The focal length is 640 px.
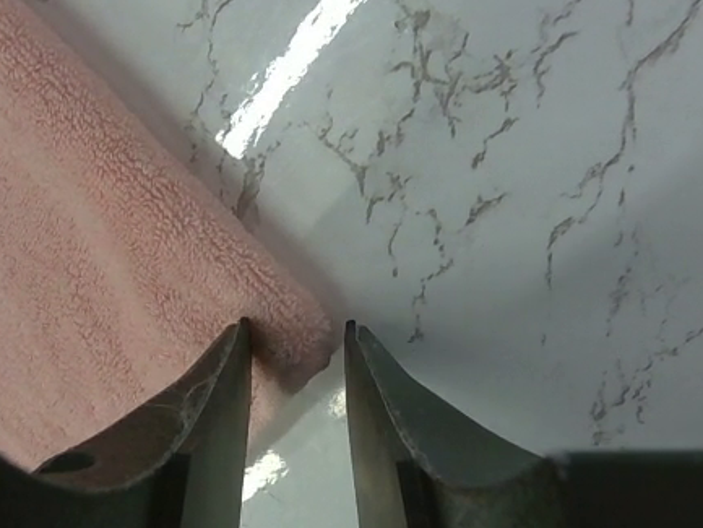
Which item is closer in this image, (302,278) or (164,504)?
(164,504)

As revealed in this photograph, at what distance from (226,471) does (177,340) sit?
0.07m

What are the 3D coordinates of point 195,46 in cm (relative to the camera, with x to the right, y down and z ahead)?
(-3.7, -5.1, 14.6)

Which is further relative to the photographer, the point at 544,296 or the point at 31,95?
the point at 31,95

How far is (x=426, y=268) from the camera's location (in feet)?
0.47

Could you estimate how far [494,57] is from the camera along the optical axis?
0.12 meters

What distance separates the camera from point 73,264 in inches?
6.65

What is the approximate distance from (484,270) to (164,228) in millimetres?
78

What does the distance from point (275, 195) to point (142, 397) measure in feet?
0.23

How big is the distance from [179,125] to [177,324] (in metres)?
0.05

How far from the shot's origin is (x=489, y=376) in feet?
0.47

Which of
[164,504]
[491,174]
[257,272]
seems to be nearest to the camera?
[164,504]

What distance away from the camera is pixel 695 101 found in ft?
0.38

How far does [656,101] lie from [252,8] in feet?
0.28

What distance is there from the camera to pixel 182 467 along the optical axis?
0.240 ft

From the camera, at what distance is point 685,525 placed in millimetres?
34

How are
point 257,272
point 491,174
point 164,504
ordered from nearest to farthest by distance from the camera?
point 164,504 < point 491,174 < point 257,272

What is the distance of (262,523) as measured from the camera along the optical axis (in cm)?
18.3

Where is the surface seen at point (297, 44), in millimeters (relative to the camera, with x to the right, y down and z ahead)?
(-12, -48, 137)

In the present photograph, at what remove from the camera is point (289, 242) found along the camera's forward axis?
15.2 cm

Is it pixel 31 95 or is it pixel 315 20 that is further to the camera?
pixel 31 95

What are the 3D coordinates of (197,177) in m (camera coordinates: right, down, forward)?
(-0.039, -0.022, 0.156)

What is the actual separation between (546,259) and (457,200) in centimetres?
2.2
